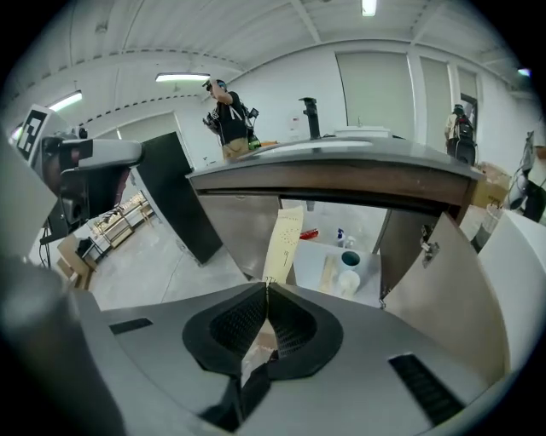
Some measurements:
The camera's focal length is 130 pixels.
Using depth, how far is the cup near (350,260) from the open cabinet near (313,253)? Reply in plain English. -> The open cabinet near (313,253) lies at a distance from the cup near (350,260) of about 8.3 inches.
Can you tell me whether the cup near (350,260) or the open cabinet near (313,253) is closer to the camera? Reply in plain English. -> Looking at the cup near (350,260) and the open cabinet near (313,253), the camera sits closer to the cup.
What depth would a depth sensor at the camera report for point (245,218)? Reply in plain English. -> The distance from the camera to point (245,218) is 15.8 inches.
